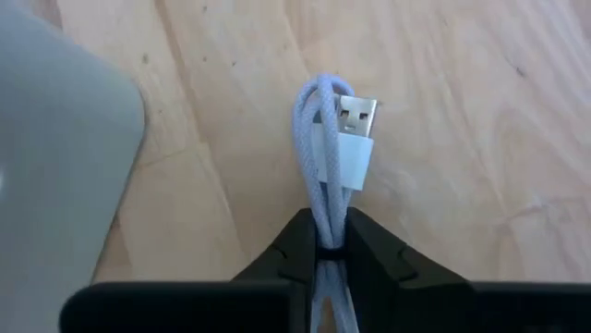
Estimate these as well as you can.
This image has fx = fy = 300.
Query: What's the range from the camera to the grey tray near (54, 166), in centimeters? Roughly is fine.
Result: 11
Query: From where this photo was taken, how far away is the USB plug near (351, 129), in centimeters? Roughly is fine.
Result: 10
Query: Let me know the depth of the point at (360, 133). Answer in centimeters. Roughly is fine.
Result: 10
